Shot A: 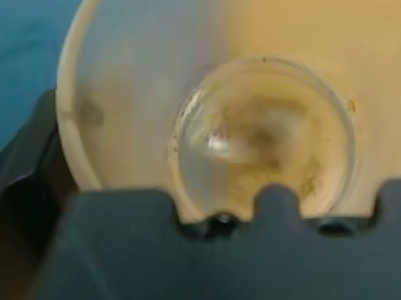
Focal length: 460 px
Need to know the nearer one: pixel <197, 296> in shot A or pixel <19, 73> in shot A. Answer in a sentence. Pixel <197, 296> in shot A is nearer.
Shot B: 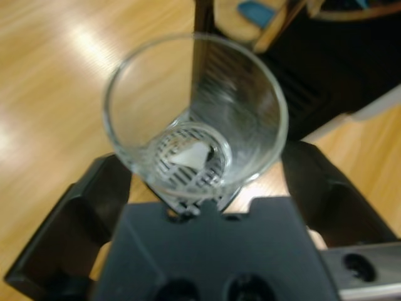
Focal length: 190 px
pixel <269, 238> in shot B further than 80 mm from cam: no
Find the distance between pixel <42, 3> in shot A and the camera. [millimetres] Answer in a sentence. Its depth is about 243 mm.
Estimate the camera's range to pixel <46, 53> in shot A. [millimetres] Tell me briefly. About 240 mm from the camera.
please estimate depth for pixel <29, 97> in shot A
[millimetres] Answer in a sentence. Pixel <29, 97> in shot A sits about 239 mm away.
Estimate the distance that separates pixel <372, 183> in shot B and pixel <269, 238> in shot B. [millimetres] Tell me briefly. Best guess: 224 mm.
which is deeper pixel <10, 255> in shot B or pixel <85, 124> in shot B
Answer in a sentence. The farther one is pixel <85, 124> in shot B.
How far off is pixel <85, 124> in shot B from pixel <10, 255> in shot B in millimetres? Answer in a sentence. They're about 118 mm apart.
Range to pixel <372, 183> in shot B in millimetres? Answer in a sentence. Its depth is about 199 mm.
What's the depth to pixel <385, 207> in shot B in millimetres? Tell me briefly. Roughly 191 mm from the viewpoint.
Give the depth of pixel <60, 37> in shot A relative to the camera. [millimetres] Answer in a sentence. It's 239 mm away.
